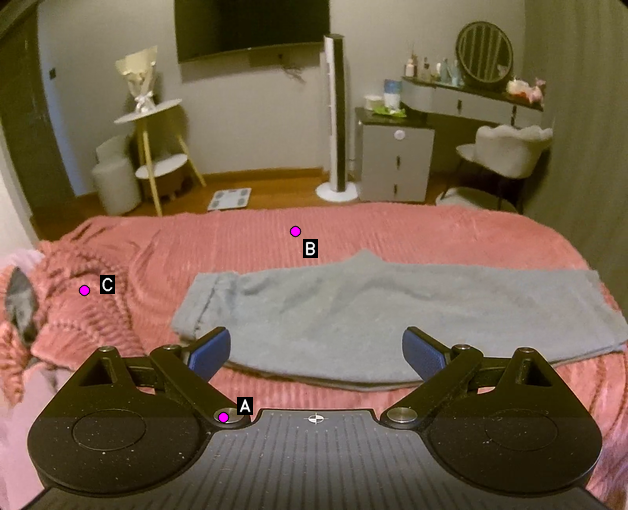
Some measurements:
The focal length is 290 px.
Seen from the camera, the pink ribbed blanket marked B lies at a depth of 688 mm.
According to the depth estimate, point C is 409 mm from the camera.
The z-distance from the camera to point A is 60 mm.
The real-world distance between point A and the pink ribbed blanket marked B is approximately 637 mm.
